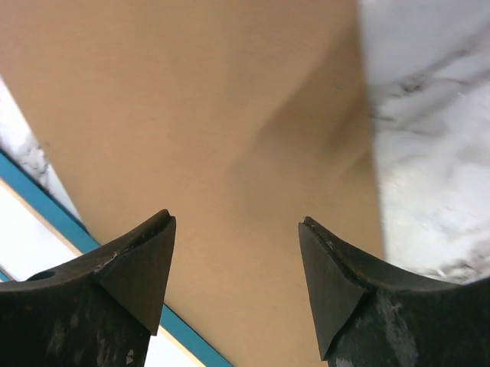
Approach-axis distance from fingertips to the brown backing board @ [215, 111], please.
7.9 centimeters ahead.
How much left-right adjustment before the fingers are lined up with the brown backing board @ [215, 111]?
It comes to 1.4 centimeters to the left.
